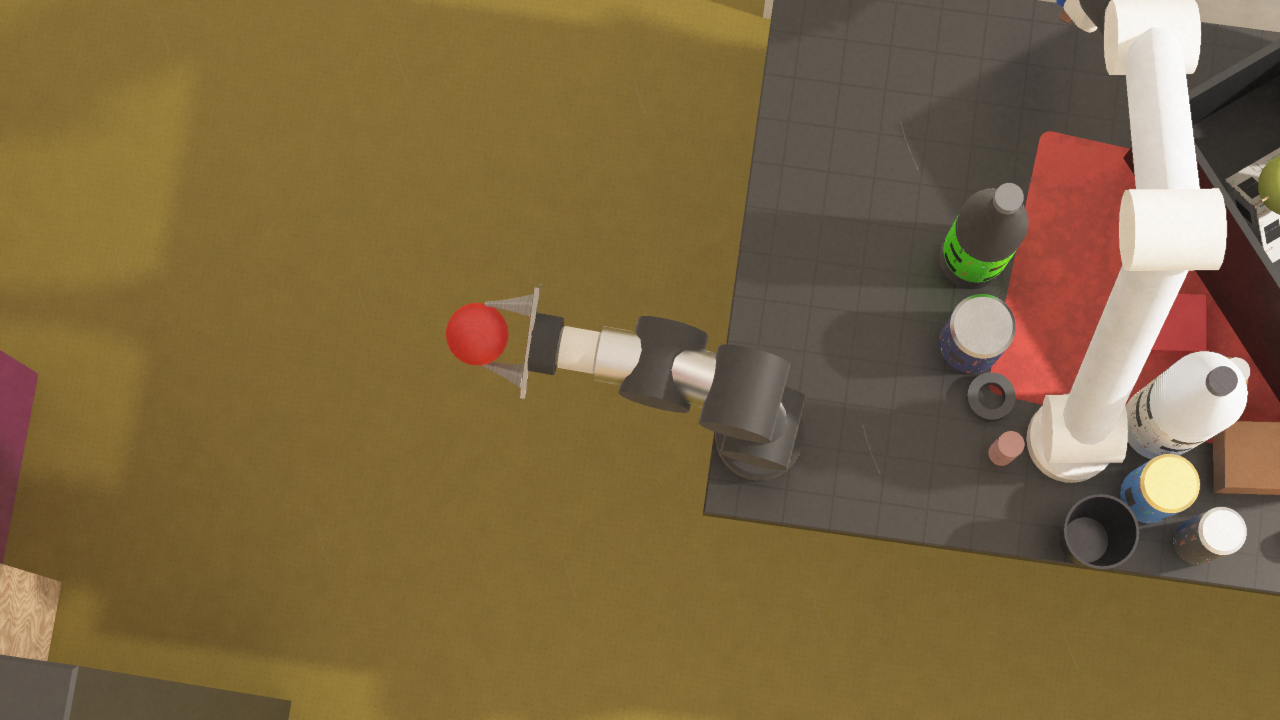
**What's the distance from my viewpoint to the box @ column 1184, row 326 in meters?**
2.71 m

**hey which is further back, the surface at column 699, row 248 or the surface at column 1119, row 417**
the surface at column 699, row 248

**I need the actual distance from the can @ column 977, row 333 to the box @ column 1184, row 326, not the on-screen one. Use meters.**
0.27 m

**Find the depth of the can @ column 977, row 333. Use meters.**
2.62 m

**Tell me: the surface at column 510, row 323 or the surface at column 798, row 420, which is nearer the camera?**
the surface at column 798, row 420

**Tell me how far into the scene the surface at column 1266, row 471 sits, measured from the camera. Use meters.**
2.65 m

